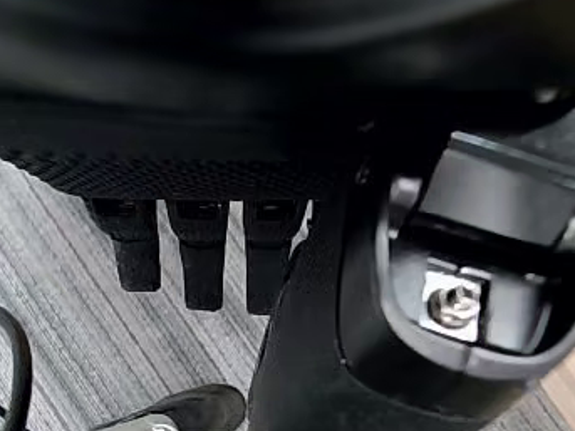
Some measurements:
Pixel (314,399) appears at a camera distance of 75 millimetres.
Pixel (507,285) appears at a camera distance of 62 millimetres.
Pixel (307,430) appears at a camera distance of 81 millimetres.
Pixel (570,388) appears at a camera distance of 573 millimetres.
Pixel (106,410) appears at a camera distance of 529 millimetres.
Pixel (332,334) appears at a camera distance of 66 millimetres.
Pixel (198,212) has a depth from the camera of 135 millimetres.
